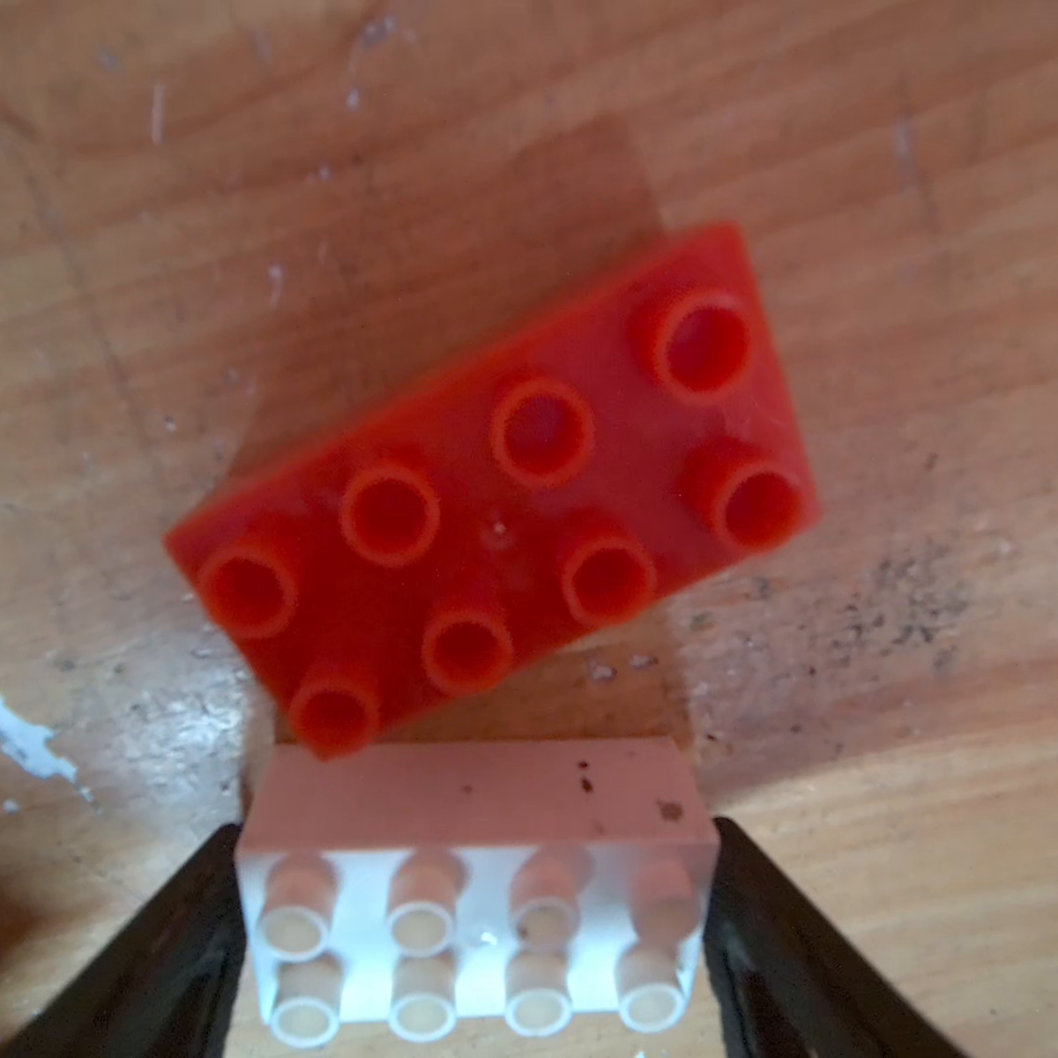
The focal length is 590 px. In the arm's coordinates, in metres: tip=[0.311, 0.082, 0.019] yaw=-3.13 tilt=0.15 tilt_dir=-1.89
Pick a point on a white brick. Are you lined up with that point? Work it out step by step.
White brick: at (474, 935)
Where the gripper would land: (484, 855)
Gap right in the picture ≈ -0.002 m
Gap up in the picture ≈ -0.001 m
Picture right, in the arm's axes = (cos(yaw), sin(yaw)) = (cos(-3.13), sin(-3.13)) = (-1.000, -0.012)
Picture up, in the arm's axes = (-sin(yaw), cos(yaw)) = (0.012, -1.000)
Move = gap right × picture right + gap up × picture up = -0.002 × (-1.000, -0.012) + (-0.001) × (0.012, -1.000) = (0.002, 0.001) m
New position = tip + move = (0.311, 0.082) + (0.002, 0.001) = (0.313, 0.083) m
Length of the move = √(0.002² + 0.001²) = 0.002 m
Lined up (within 0.02 m)? 0.002 < 0.02, so yes
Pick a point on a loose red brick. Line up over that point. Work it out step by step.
Loose red brick: at (495, 494)
Where the gripper would land: (484, 855)
Gap right in the picture ≈ 0.000 m
Gap up in the picture ≈ 0.061 m
Picture right, in the arm's axes = (cos(yaw), sin(yaw)) = (cos(-3.13), sin(-3.13)) = (-1.000, -0.012)
Picture up, in the arm's axes = (-sin(yaw), cos(yaw)) = (0.012, -1.000)
Move = gap right × picture right + gap up × picture up = 0.000 × (-1.000, -0.012) + 0.061 × (0.012, -1.000) = (0.001, -0.061) m
New position = tip + move = (0.311, 0.082) + (0.001, -0.061) = (0.312, 0.021) m
Length of the move = √(0.001² + (-0.061)²) = 0.061 m
Lined up already (within 0.02 m)? 0.061 ≥ 0.02, so no
